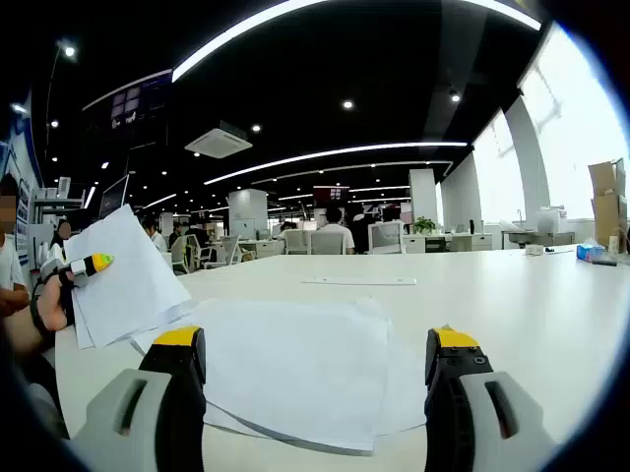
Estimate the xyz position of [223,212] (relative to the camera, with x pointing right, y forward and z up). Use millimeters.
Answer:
(-2393, 5054, 678)

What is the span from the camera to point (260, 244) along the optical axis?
3812mm

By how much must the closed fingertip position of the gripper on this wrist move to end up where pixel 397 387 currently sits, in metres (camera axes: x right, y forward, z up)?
(0.058, 0.005, -0.072)

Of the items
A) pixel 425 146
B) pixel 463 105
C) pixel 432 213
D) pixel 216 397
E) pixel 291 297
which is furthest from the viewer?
pixel 432 213

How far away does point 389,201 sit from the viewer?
17.706 ft

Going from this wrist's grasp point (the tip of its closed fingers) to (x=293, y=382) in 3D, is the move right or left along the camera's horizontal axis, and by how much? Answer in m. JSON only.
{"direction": "left", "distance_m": 0.031}

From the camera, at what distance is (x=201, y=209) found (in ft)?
16.17

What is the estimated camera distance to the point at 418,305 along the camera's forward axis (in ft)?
1.04

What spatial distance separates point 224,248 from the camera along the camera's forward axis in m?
3.82

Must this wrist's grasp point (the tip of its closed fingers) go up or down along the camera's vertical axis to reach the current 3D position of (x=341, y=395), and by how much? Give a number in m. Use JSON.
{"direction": "down", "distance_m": 0.073}

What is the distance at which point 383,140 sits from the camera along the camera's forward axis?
3881 millimetres

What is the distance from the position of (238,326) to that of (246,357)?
8.6 cm

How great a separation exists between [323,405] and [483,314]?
276 millimetres

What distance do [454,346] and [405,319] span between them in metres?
0.22

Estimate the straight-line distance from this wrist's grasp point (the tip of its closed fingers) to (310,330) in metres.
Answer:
0.15

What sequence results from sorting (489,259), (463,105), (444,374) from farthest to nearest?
(463,105), (489,259), (444,374)

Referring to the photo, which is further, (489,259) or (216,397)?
(489,259)

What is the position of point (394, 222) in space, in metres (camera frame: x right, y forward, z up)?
(0.928, 2.317, 0.188)

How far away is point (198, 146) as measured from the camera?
292.6 cm

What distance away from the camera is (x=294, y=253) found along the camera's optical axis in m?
3.96

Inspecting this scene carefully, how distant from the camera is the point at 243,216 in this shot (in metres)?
5.00

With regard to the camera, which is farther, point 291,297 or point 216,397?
point 291,297

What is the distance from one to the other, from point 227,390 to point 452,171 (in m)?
6.54

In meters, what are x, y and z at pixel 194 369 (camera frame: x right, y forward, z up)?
(-0.055, 0.069, -0.060)

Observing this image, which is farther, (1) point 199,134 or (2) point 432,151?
(2) point 432,151

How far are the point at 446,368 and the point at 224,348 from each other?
230mm

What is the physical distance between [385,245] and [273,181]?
3.74 m
